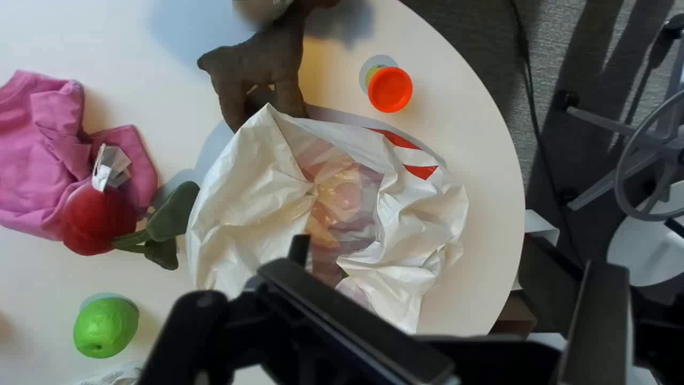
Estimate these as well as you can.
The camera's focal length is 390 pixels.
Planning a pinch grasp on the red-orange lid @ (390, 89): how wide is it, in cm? about 5.1 centimetres
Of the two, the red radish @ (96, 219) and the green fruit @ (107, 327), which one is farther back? the green fruit
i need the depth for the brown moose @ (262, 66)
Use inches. about 16.2 inches
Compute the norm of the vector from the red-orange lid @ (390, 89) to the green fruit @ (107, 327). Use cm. about 49.7 centimetres
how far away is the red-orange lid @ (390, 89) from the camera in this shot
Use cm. about 45.4 centimetres
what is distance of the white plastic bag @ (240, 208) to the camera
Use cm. about 44.4 centimetres
